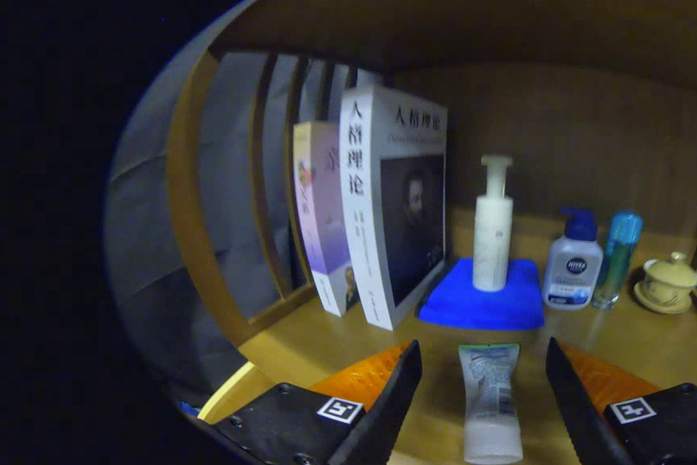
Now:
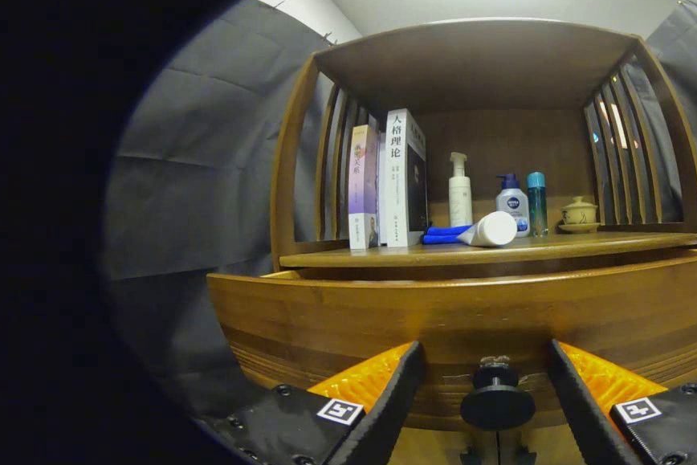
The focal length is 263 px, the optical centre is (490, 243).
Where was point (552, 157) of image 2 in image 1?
[659, 166]
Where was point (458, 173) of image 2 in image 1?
[492, 190]
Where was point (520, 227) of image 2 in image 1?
[576, 300]
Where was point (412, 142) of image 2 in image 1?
[399, 144]
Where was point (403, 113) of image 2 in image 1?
[367, 97]
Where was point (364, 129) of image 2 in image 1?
[307, 132]
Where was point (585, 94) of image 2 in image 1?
out of view
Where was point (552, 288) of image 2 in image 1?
out of view
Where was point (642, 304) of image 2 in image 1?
out of view
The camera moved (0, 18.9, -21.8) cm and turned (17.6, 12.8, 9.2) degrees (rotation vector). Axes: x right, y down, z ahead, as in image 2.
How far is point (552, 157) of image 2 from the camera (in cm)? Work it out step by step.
Same point in image 1: (659, 166)
Lens distortion: too large to triangulate
Depth ≈ 58.7 cm
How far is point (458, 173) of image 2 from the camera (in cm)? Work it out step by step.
Same point in image 1: (492, 190)
Lens distortion: too large to triangulate
Depth ≈ 49.9 cm
